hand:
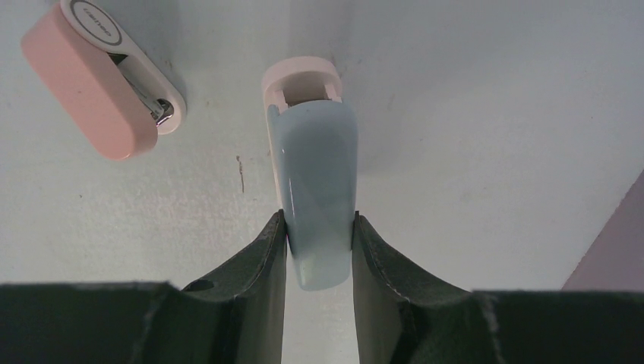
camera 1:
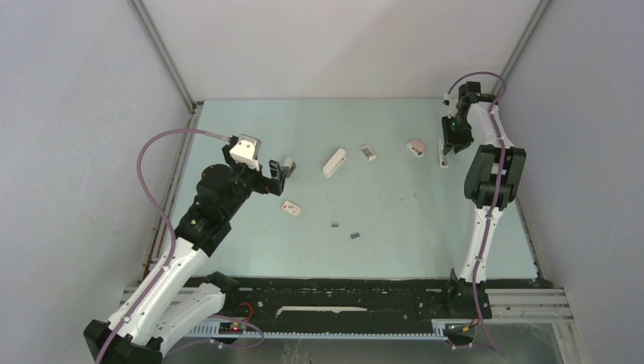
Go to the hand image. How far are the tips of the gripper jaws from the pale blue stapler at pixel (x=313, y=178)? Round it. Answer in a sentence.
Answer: Measured at the fingertips, my distance to the pale blue stapler at pixel (x=313, y=178) is 0.04 metres.
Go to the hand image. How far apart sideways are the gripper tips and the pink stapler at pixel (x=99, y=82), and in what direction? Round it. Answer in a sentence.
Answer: To be in line with the pink stapler at pixel (x=99, y=82), the fingertips should slide 0.09 metres left.
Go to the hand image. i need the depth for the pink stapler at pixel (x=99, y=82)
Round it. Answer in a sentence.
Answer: From where the picture was taken, the pink stapler at pixel (x=99, y=82) is about 0.13 metres away.
